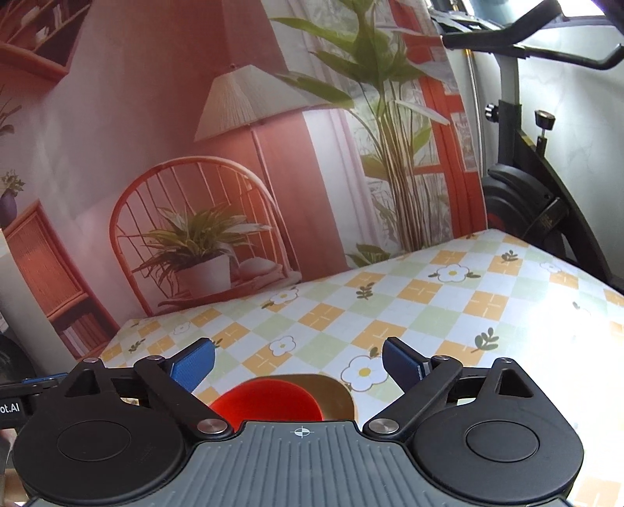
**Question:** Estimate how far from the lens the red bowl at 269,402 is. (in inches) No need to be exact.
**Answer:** 10 inches

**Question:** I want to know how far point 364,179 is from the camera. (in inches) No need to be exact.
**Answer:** 24 inches

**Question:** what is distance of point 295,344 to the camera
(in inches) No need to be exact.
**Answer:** 17 inches

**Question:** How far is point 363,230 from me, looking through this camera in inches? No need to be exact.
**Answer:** 26 inches

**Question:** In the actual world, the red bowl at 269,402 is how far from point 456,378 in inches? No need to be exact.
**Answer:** 8 inches

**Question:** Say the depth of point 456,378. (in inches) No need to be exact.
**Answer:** 3 inches

